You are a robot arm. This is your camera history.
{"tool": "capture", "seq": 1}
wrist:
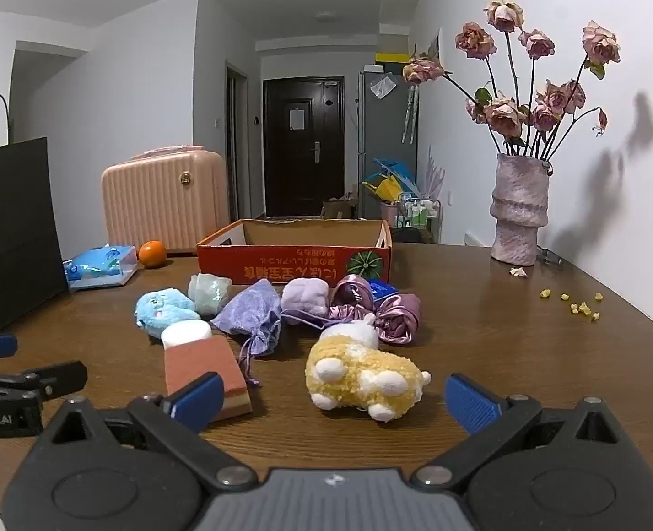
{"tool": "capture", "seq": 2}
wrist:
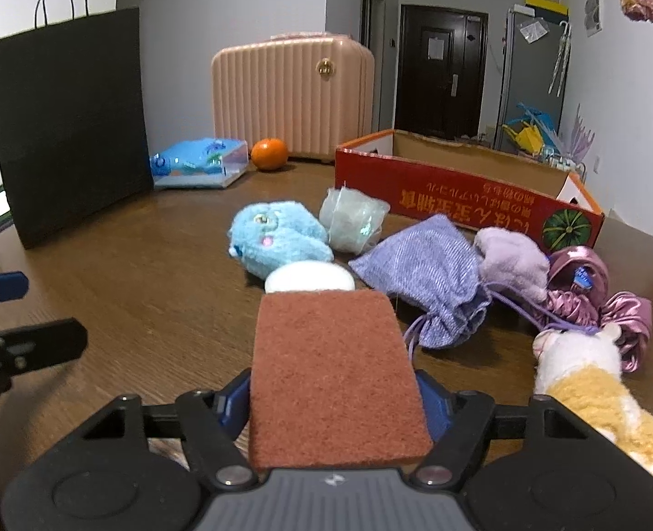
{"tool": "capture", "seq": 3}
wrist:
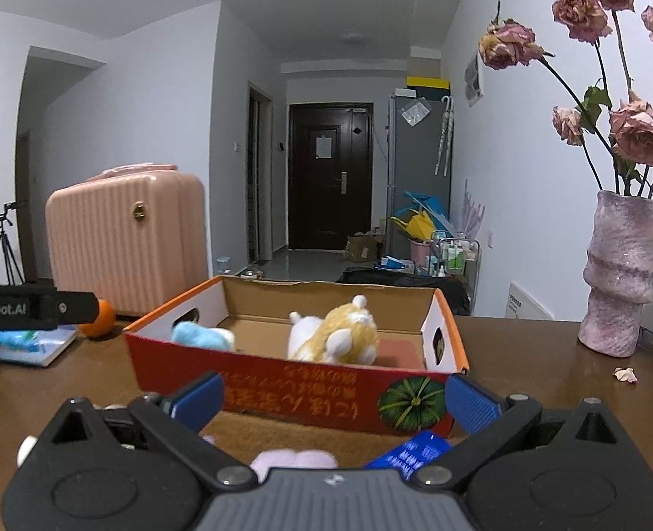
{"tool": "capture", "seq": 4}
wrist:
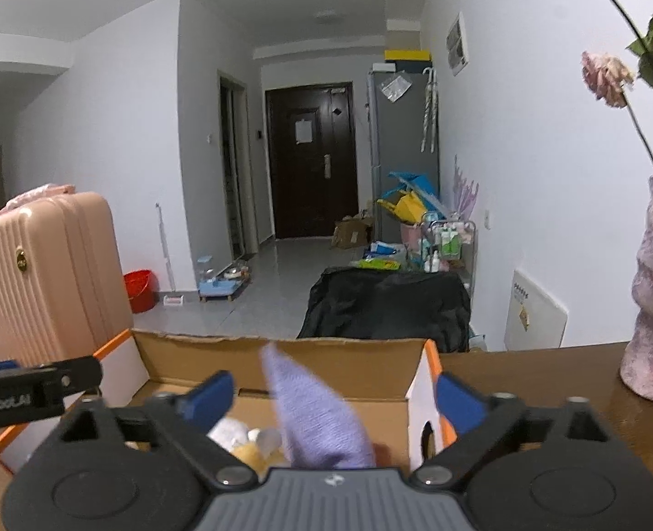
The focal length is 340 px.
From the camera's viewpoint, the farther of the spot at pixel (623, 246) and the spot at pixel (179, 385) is the spot at pixel (623, 246).
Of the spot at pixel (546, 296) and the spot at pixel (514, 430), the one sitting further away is the spot at pixel (546, 296).
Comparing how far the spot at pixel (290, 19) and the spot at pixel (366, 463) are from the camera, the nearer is the spot at pixel (366, 463).
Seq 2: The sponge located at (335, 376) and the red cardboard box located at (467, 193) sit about 0.29 m from each other.
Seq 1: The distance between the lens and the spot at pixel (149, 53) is 2.40 m.
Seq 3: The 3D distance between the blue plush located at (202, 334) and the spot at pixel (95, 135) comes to 3.50 m.
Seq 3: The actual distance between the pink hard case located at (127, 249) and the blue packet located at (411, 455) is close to 0.47 m.
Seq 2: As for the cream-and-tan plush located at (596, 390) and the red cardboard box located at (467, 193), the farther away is the red cardboard box.
